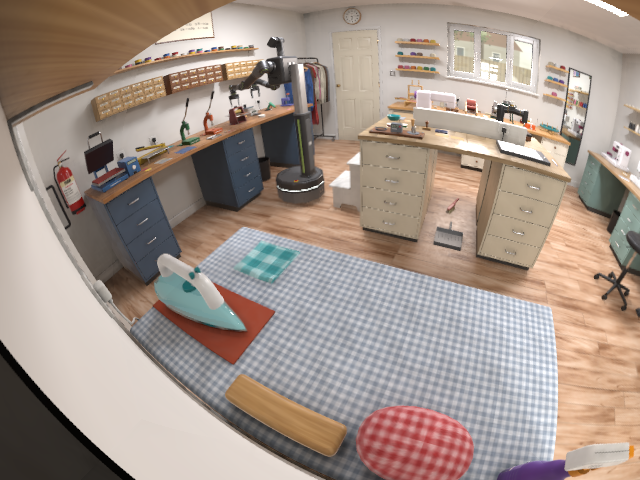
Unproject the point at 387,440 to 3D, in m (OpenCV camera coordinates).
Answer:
(0.091, 0.271, 0.279)

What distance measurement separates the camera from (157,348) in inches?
19.92

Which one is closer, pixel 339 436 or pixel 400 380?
pixel 339 436

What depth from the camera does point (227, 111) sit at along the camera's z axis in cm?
286.3

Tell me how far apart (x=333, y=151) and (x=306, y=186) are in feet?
5.851

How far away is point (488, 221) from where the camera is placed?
5.312 feet

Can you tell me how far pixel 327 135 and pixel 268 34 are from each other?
218.4cm

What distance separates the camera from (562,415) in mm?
772

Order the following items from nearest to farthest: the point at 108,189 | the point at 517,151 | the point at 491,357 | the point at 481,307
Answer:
the point at 491,357 < the point at 481,307 < the point at 517,151 < the point at 108,189

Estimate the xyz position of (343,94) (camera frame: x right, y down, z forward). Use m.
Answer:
(0.405, -2.507, 4.084)

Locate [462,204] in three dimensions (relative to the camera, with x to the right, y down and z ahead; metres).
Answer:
(1.522, -0.379, 2.534)

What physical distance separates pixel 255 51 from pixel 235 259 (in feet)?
11.275

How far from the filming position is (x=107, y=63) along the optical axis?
0.145 meters

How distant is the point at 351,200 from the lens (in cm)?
250.0

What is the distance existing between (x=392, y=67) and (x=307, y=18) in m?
1.749

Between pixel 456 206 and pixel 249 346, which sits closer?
pixel 249 346

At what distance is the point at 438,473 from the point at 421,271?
169.8cm

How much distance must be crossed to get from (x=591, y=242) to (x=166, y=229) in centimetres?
423.6

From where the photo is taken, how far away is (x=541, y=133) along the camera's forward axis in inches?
94.84

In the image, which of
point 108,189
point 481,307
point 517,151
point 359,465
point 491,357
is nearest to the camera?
point 359,465

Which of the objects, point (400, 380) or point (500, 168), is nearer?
point (400, 380)

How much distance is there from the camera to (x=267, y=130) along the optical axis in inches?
134.26

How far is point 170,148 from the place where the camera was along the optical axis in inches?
84.28
